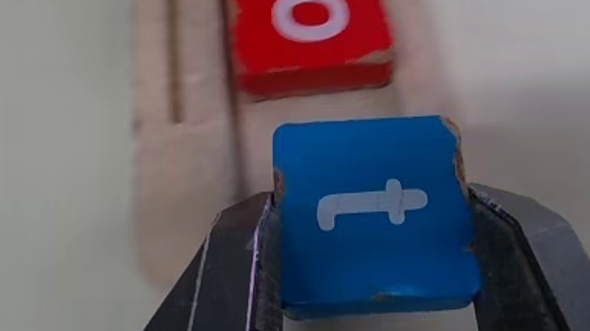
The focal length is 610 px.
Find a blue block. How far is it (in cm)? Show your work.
Pixel: (376, 222)
Edge pixels: (370, 119), (382, 312)
Size in the image = sqrt((382 - 370)^2 + (312 - 119)^2) = 193 px
Real size ≈ 3.2 cm
Depth = focal length * real size / size in the image = 610 * 3.2 / 193 = 10.1 cm
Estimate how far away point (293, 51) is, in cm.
11.7
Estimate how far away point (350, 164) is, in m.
0.097
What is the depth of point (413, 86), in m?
0.124
